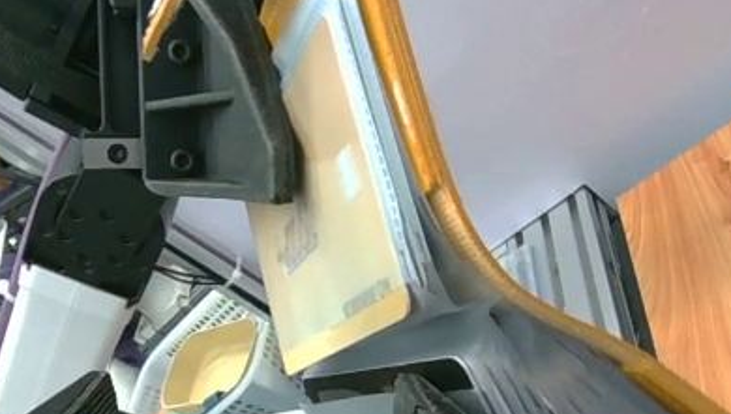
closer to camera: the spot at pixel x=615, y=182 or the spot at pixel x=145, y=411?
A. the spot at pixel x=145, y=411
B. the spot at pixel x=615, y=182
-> B
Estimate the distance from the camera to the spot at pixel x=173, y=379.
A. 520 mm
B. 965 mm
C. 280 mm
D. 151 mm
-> B
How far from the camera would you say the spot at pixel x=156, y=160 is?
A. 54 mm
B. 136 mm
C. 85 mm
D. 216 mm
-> D
